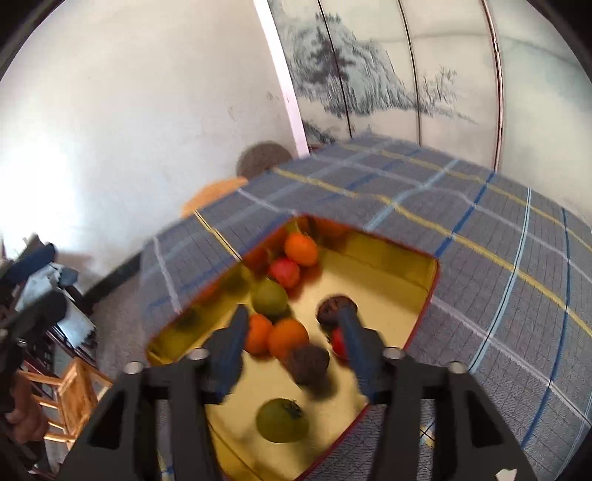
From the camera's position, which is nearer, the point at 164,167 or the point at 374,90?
the point at 374,90

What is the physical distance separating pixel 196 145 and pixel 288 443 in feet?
5.370

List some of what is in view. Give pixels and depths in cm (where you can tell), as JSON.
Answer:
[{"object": "wooden chair", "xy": [74, 392]}, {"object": "dark brown fruit", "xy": [308, 365], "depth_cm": 15.4}, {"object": "gold tin tray", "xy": [392, 259], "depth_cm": 21.4}]

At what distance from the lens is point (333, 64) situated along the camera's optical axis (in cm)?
99.8

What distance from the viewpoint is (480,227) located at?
0.812 feet

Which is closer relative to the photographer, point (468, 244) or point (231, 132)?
point (468, 244)

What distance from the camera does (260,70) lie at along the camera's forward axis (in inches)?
50.07

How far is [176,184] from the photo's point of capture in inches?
54.59

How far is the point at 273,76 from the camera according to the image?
1.349 metres

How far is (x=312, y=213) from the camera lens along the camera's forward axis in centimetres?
34.8

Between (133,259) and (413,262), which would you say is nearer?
(413,262)

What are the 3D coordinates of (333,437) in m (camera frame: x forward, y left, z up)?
(0.129, -0.029, -0.140)

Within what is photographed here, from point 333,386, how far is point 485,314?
0.167 m

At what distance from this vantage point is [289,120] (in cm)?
161.5

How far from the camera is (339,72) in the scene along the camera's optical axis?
1.019 meters

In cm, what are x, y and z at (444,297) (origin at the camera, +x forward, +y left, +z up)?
(19.3, -15.2, -4.6)

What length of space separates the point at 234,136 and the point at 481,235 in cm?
162.0

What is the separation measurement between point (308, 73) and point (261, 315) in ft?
5.208
